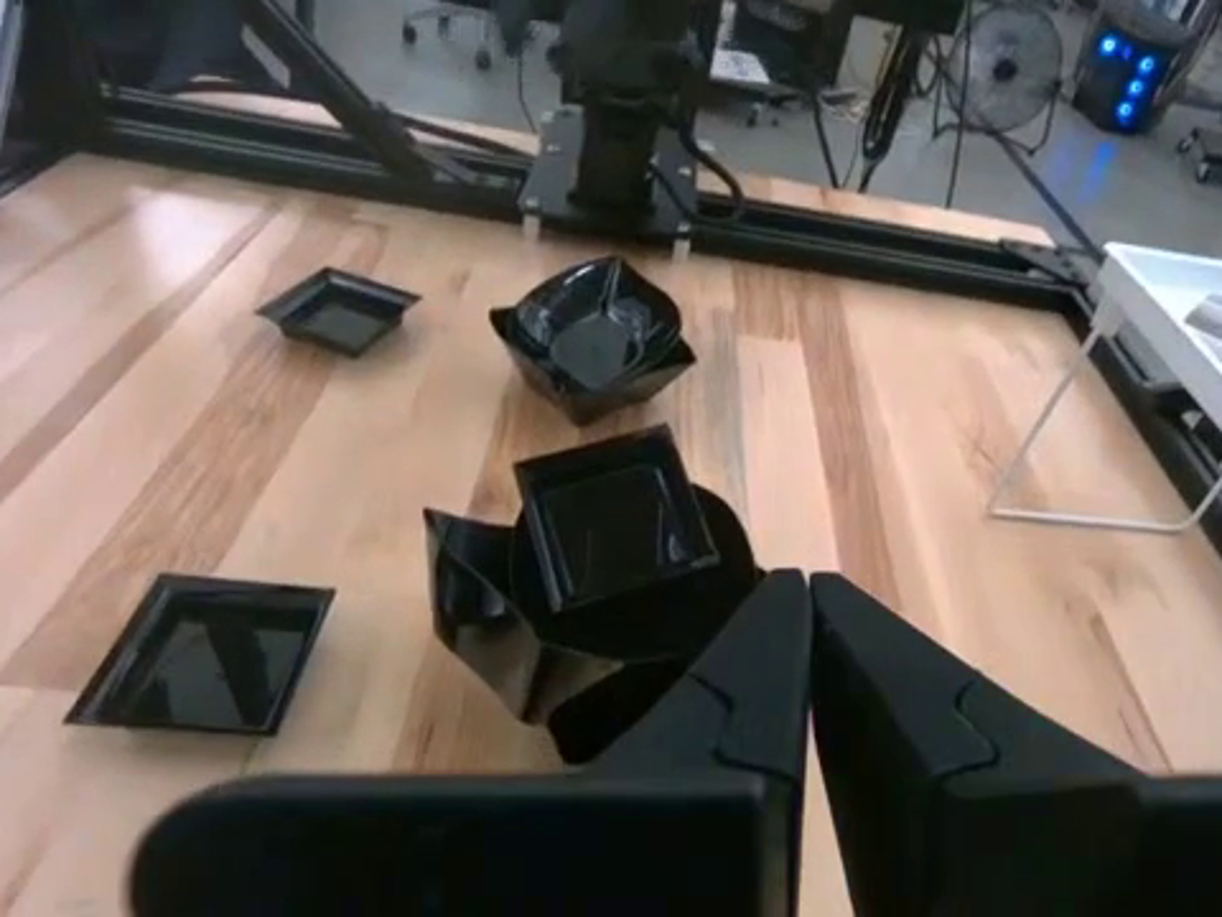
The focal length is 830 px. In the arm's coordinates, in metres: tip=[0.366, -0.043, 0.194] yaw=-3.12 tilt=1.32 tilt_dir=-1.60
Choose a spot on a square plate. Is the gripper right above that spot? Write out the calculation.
Square plate: at (199, 671)
Spot straight below the gripper: below the image
Offset right in the image ≈ -0.164 m
Offset up in the image ≈ 0.111 m
Image right, in the arm's axes = (cos(yaw), sin(yaw)) = (cos(-3.12), sin(-3.12)) = (-1.000, -0.022)
Image up, in the arm's axes = (-sin(yaw), cos(yaw)) = (0.022, -1.000)
Move = offset right × image right + offset up × image up = -0.164 × (-1.000, -0.022) + 0.111 × (0.022, -1.000) = (0.166, -0.107) m
Target = tip + move = (0.366, -0.043) + (0.166, -0.107) = (0.532, -0.150) m
Length of the move = √(0.166² + (-0.107)²) = 0.197 m
Lined up (within 0.02 m)? 0.197 ≥ 0.02, so no
